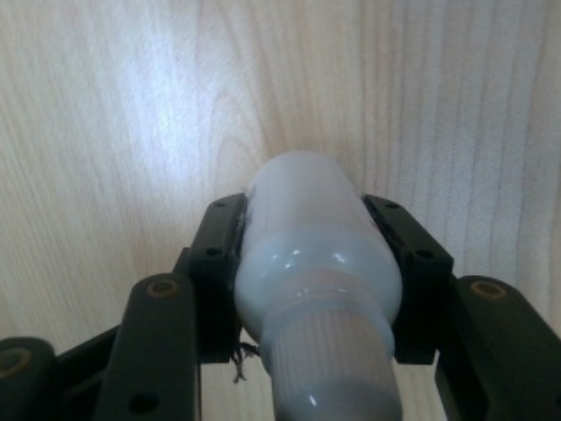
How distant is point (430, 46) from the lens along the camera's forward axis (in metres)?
0.12

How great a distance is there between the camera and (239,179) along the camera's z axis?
0.14 m

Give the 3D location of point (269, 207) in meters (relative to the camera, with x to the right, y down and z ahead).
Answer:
(-0.003, -0.001, 0.083)

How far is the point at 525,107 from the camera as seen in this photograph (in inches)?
5.00

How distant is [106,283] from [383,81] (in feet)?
0.42

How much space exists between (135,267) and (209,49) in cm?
8.7

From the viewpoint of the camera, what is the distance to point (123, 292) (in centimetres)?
15.4

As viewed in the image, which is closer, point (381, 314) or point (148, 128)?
point (381, 314)

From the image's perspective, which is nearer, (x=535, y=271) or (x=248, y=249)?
(x=248, y=249)

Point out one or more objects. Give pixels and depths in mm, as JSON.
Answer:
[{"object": "small white plastic bottle", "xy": [314, 271], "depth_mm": 69}]

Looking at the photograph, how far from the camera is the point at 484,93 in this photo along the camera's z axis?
4.94 inches

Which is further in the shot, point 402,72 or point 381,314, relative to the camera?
point 402,72

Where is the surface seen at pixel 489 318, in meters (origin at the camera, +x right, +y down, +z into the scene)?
(0.035, 0.018, 0.065)

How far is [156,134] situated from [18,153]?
0.05 meters

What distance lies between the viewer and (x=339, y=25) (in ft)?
0.39

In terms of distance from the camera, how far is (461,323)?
0.07 metres

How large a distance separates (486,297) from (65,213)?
13.9 cm

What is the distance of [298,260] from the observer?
2.75 inches
